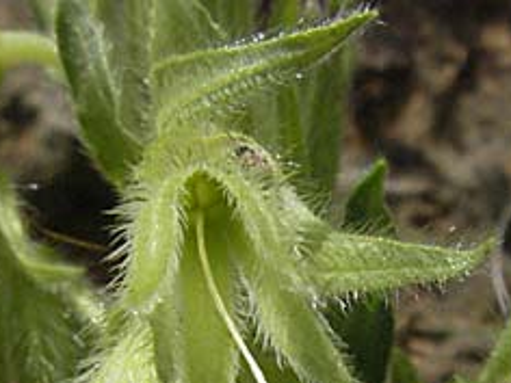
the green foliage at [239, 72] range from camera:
5.7 inches
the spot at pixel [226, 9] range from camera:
6.7 inches
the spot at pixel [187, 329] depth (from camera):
5.6 inches
